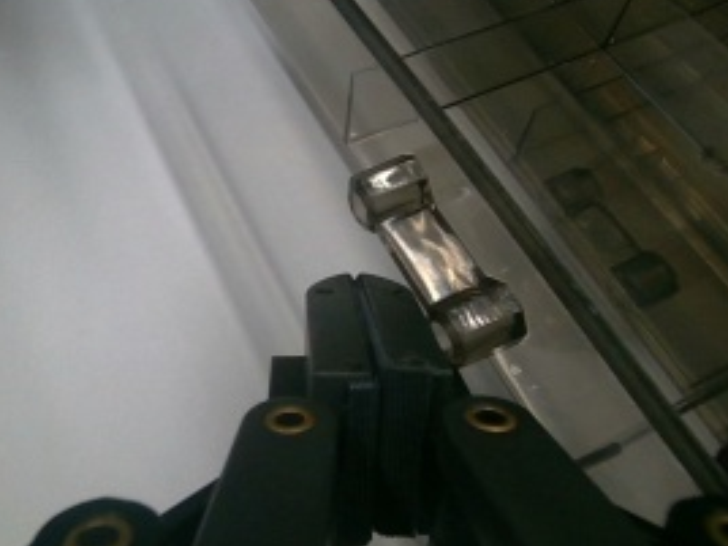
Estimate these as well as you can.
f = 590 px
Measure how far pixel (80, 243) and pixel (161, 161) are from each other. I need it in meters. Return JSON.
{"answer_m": 0.033}

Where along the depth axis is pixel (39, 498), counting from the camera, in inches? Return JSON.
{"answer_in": 4.6}

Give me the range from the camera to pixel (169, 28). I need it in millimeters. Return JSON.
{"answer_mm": 189}

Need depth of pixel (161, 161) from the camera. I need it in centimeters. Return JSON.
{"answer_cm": 16.3}

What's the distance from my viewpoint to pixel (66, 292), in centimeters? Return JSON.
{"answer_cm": 14.1}

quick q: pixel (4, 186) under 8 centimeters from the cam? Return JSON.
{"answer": false}

